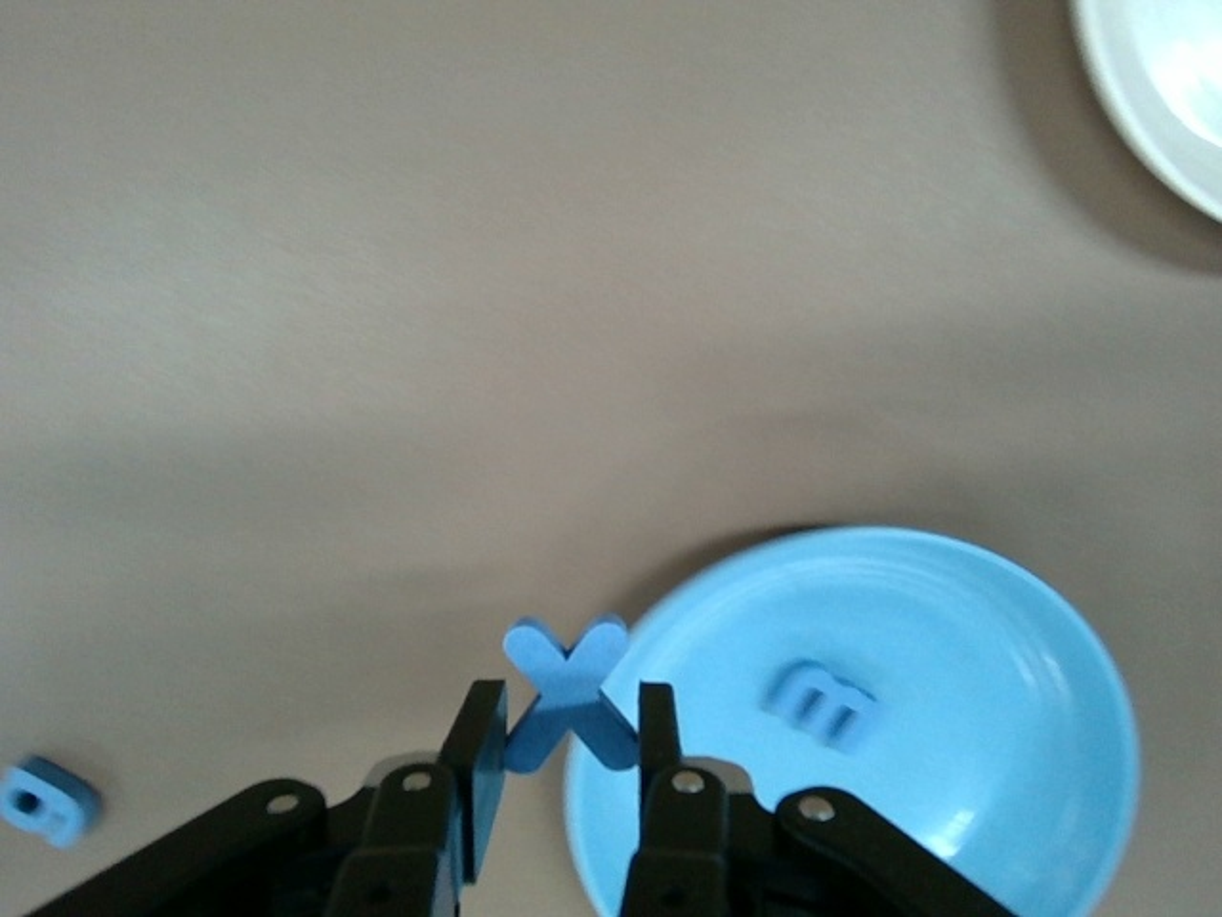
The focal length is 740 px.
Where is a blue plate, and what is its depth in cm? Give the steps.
Location: (898, 667)
Endpoints: (675, 592), (1137, 790)
Span in pixels = sqrt((1137 - 675)^2 + (790 - 592)^2) = 503 px
Actual span ≈ 17.5 cm
Distance = focal length * actual span / span in pixels = 740 * 17.5 / 503 = 25.7 cm
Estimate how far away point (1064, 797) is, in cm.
26.8
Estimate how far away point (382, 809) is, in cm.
10.9
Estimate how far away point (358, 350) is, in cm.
25.2
